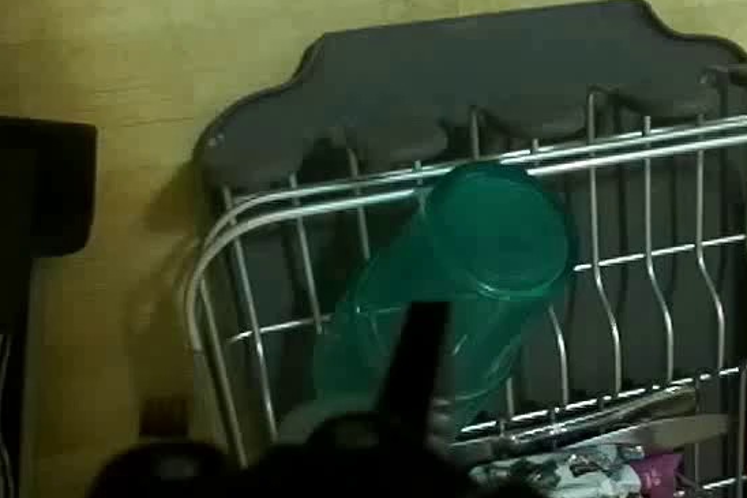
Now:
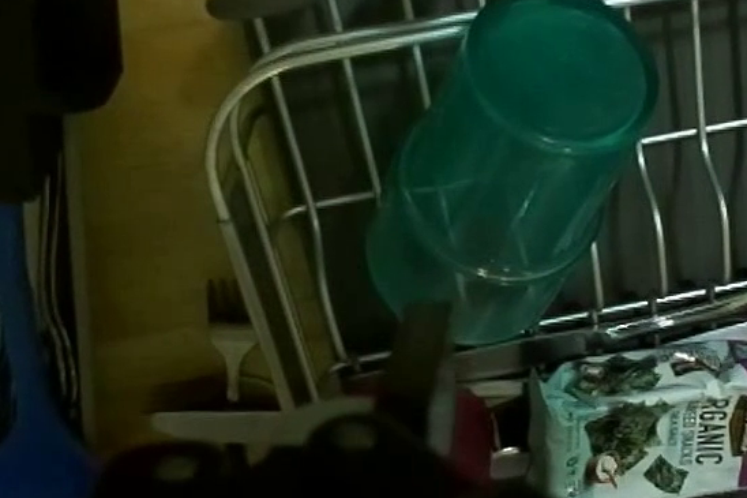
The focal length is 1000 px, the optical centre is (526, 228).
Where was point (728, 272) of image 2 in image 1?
[618, 384]
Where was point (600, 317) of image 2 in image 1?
[507, 425]
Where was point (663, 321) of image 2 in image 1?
[560, 427]
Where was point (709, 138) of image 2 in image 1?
[601, 272]
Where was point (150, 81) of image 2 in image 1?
[106, 218]
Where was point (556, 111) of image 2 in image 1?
[498, 266]
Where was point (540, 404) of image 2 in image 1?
out of view
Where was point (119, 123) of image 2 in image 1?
[72, 255]
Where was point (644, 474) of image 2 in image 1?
out of view
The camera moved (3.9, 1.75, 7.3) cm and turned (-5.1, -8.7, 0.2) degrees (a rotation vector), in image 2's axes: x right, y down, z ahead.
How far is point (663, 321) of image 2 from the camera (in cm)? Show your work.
Match in image 1: (560, 427)
Lens distortion: small
Corrected for the turn = (560, 427) rotated by (5.1, 8.7, -0.2) degrees = (713, 338)
Shift in x = 713 - 663 = 50 px
Pixels from centre = 713 - 526 = 187 px
Depth = (focal length × move right - pixels from centre × move ahead) / shift = (1000 × 3.9 - 187 × 7.3) / 50 = (3900 - 1365.1) / 50 = 2534.9 / 50 = 50.7 cm
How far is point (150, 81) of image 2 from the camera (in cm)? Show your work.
Match in image 1: (106, 218)
Lens distortion: small
Corrected for the turn = (106, 218) rotated by (5.1, 8.7, -0.2) degrees = (274, 132)
Shift in x = 274 - 150 = 124 px
Pixels from centre = 274 - 526 = -252 px
Depth = (focal length × move right - pixels from centre × move ahead) / shift = (1000 × 3.9 - (-252) × 7.3) / 124 = (3900 - (-1839.6)) / 124 = 5739.6 / 124 = 46.3 cm
